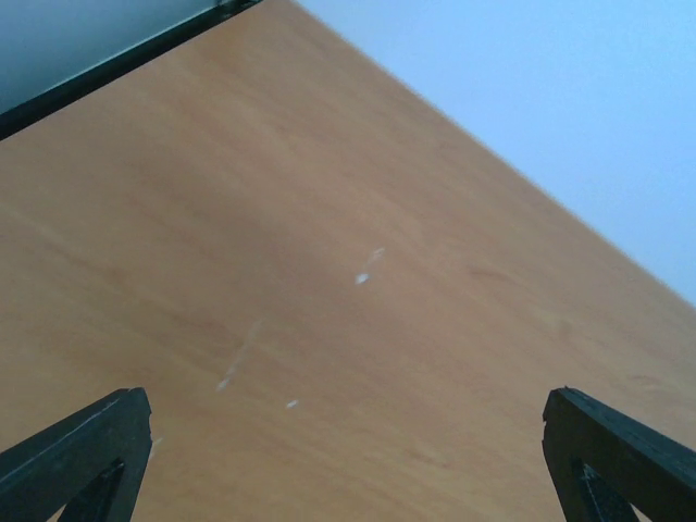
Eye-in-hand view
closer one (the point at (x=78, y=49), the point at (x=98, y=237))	the point at (x=98, y=237)
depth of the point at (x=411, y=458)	255 millimeters
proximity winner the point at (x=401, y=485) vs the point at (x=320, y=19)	the point at (x=401, y=485)
